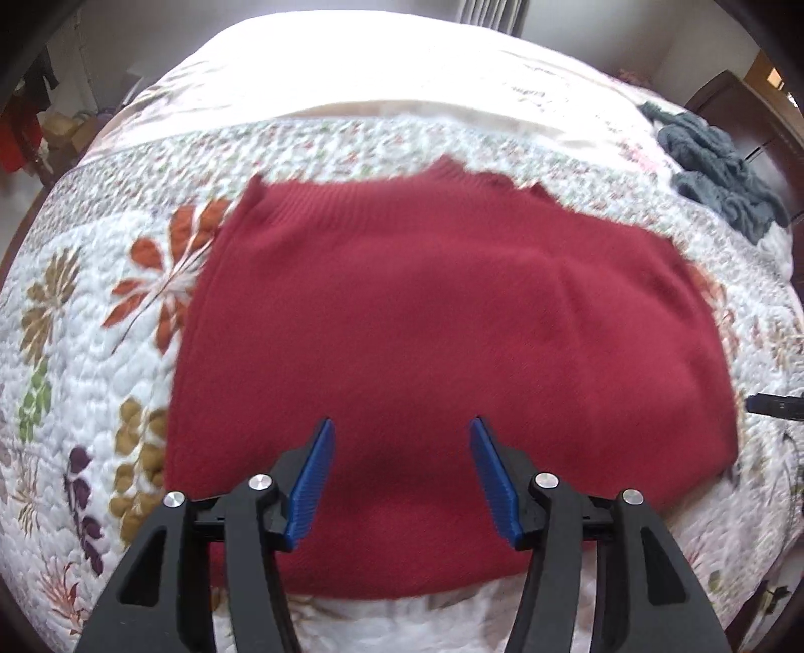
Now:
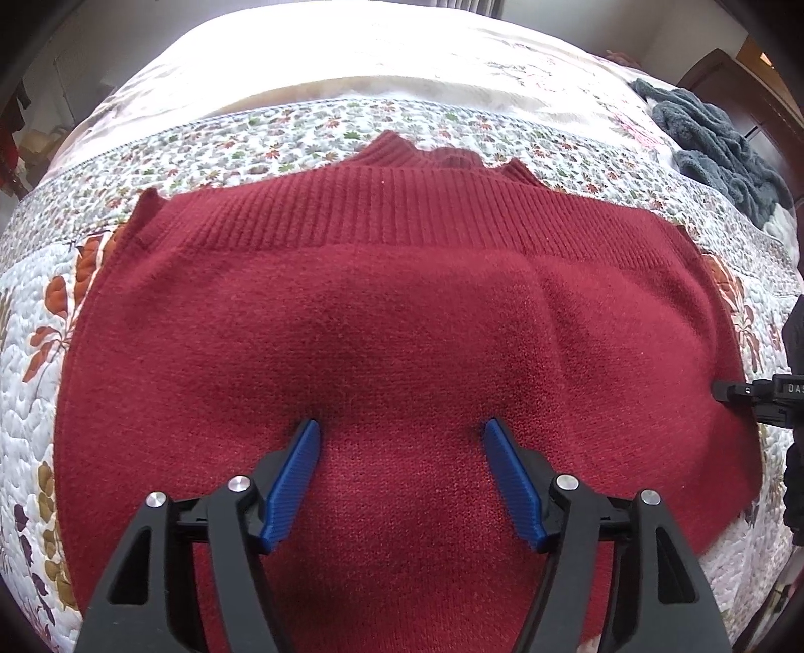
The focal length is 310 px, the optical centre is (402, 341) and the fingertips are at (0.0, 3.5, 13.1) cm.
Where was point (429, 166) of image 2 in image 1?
[475, 186]
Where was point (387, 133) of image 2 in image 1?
[444, 157]
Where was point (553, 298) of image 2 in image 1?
[568, 289]
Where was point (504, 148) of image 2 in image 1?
[529, 172]
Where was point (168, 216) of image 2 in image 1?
[278, 199]
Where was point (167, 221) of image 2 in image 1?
[279, 202]
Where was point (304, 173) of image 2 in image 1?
[383, 180]
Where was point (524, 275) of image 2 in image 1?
[545, 269]
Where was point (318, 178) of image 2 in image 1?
[395, 186]
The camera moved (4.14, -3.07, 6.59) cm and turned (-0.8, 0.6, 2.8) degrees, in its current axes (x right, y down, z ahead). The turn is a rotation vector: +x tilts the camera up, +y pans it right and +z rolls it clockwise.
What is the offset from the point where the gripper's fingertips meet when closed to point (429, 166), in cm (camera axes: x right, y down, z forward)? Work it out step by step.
In image 1: (475, 186)
Lens distortion: too large to triangulate
Depth by eye: about 18.7 cm
Right of the camera: about 1.9 cm
Down from the camera: about -12.1 cm
From the fingertips = (right, down, depth) - fingertips = (1.9, -12.1, 18.7) - (0.0, 3.5, 13.1) = (1.9, -15.6, 5.6) cm
Between the fingers? no
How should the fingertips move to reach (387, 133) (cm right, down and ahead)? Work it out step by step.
In image 1: (444, 157)
Lens distortion: too large to triangulate
Depth by eye: about 19.2 cm
Right of the camera: about -1.1 cm
Down from the camera: about -15.5 cm
From the fingertips = (right, down, depth) - fingertips = (-1.1, -15.5, 19.2) - (0.0, 3.5, 13.1) = (-1.1, -19.0, 6.1) cm
Between the fingers? no
